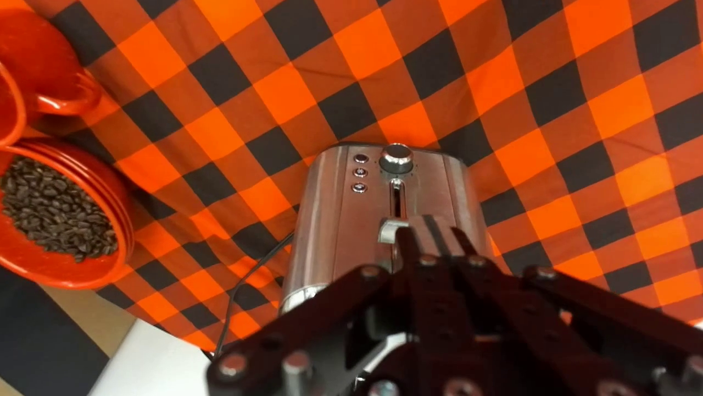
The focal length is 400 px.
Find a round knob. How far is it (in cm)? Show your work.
Pixel: (396, 154)
Edge pixels: (380, 158), (412, 158)
Span in pixels = 412 − 380 = 32 px
Actual span ≈ 2.5 cm
Distance = focal length × actual span / span in pixels = 400 × 2.5 / 32 = 31.2 cm
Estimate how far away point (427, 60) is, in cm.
33.1
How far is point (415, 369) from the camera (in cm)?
8.7
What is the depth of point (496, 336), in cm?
9.9
